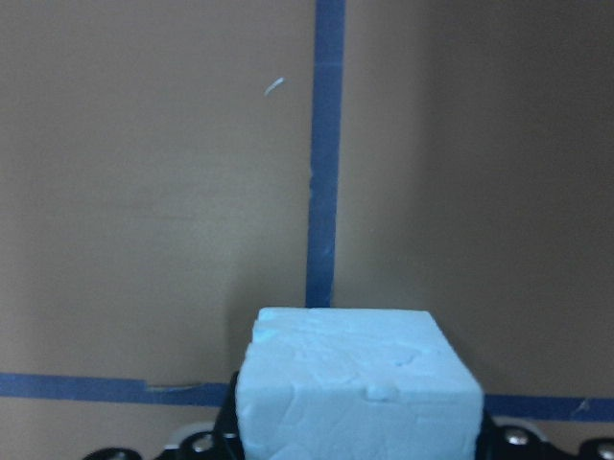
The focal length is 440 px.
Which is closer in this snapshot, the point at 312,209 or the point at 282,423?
the point at 282,423

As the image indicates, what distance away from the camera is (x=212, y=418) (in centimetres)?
17.2

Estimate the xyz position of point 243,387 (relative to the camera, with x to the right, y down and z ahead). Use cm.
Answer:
(-1.7, 4.0, 11.4)

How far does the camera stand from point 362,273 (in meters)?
0.162

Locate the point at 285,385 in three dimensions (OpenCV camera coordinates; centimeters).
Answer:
(-0.6, 3.9, 11.4)

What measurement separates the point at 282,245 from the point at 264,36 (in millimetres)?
72

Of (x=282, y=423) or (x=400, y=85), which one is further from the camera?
(x=400, y=85)

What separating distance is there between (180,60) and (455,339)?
0.139 metres

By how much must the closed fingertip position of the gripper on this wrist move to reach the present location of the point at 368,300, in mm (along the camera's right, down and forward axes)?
(9, -32, 3)

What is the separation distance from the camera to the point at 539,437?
107 mm

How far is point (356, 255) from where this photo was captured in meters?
0.161

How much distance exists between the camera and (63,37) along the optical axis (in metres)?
0.151

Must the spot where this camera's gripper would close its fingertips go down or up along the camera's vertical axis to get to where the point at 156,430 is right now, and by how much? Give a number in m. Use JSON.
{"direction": "down", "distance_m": 0.020}

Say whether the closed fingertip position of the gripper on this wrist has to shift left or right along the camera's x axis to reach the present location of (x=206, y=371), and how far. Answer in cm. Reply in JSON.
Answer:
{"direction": "left", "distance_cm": 5.2}

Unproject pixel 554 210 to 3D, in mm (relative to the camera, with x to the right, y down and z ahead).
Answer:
(86, -8, 156)

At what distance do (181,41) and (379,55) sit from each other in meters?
0.067

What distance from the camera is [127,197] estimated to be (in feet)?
0.523

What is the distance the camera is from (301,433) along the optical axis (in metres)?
0.115

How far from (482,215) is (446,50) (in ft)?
0.189

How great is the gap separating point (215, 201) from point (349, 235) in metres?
0.050

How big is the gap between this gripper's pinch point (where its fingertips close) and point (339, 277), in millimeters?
41

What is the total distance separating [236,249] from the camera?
0.162 meters

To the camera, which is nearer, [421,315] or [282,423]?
[282,423]

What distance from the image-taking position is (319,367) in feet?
0.396
